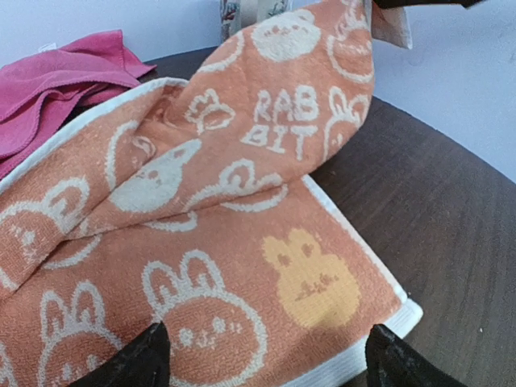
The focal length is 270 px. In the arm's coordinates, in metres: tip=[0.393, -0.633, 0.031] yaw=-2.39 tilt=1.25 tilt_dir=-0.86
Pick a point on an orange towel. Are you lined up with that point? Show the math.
Orange towel: pixel (171, 207)
Where the gripper would land if it went straight down: (264, 351)
Gap right in the image ≈ -0.053 m
Gap up in the image ≈ 0.068 m
Image right, in the arm's axes = (cos(yaw), sin(yaw)) = (cos(-2.39), sin(-2.39)) = (-0.731, -0.683)
Image up, in the arm's axes = (-sin(yaw), cos(yaw)) = (0.683, -0.731)
Move = gap right * image right + gap up * image up = -0.053 * (-0.731, -0.683) + 0.068 * (0.683, -0.731) = (0.085, -0.014) m
Goal = tip + move = (0.393, -0.633) + (0.085, -0.014) = (0.478, -0.647) m
Distance to move = sqrt(0.085^2 + (-0.014)^2) = 0.086 m
Lined up (within 0.02 m)? 0.086 >= 0.02, so no
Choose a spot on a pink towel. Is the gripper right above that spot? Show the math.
Pink towel: pixel (35, 113)
Where the gripper would land if it went straight down: (264, 351)
Gap right in the image ≈ -0.217 m
Gap up in the image ≈ 0.152 m
Image right, in the arm's axes = (cos(yaw), sin(yaw)) = (cos(-2.39), sin(-2.39)) = (-0.731, -0.683)
Image up, in the arm's axes = (-sin(yaw), cos(yaw)) = (0.683, -0.731)
Move = gap right * image right + gap up * image up = -0.217 * (-0.731, -0.683) + 0.152 * (0.683, -0.731) = (0.262, 0.037) m
Goal = tip + move = (0.393, -0.633) + (0.262, 0.037) = (0.655, -0.596) m
Distance to move = sqrt(0.262^2 + 0.037^2) = 0.265 m
Lined up (within 0.02 m)? 0.265 >= 0.02, so no
